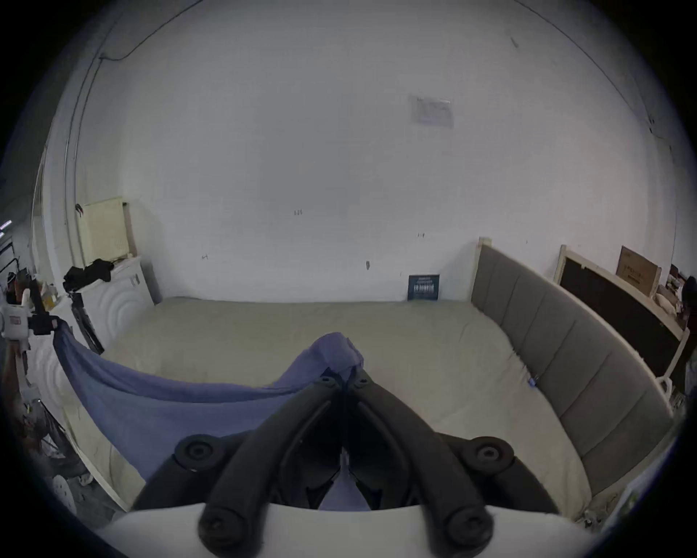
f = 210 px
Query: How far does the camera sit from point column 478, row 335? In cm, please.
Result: 70.3
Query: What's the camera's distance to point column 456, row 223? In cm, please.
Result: 93.6
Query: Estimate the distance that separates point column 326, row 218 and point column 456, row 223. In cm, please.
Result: 65.6
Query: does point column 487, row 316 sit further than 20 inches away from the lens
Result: Yes
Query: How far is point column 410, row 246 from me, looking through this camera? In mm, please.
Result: 997
